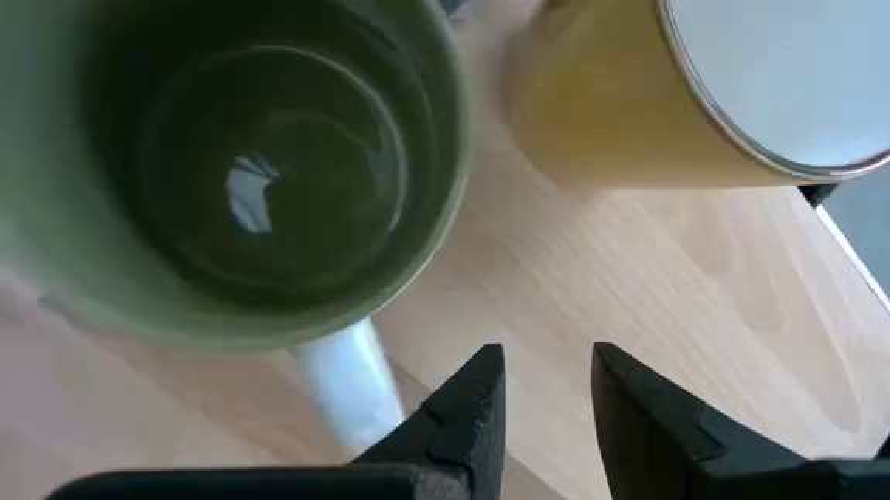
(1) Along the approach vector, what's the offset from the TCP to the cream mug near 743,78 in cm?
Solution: 1.3 cm
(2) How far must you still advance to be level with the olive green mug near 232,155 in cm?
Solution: 8.6 cm
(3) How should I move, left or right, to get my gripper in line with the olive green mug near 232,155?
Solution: Left
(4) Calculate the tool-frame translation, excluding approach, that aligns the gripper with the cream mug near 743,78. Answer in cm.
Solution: Right by 3.8 cm, then up by 5.9 cm
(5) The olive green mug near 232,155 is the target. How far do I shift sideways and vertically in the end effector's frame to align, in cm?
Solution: Left by 10.8 cm, then up by 3.5 cm
